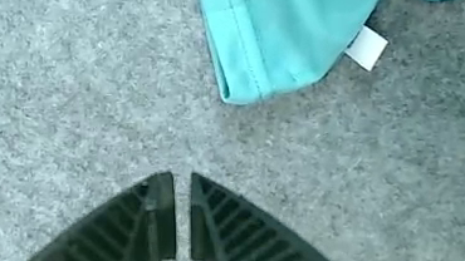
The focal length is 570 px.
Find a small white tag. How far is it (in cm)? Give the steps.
Position in the image: (367, 47)
Edge pixels: (357, 61), (377, 34)
Apparent span = sqrt((377 - 357)^2 + (61 - 34)^2) = 34 px
True span: about 1.3 cm
Depth = focal length * true span / apparent span = 570 * 1.3 / 34 = 21.8 cm
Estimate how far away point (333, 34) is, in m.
0.222
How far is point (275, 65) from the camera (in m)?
0.232
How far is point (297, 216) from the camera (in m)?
0.249
